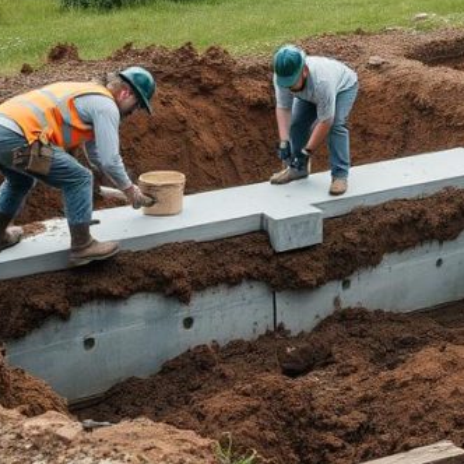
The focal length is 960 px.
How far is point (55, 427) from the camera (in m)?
4.879
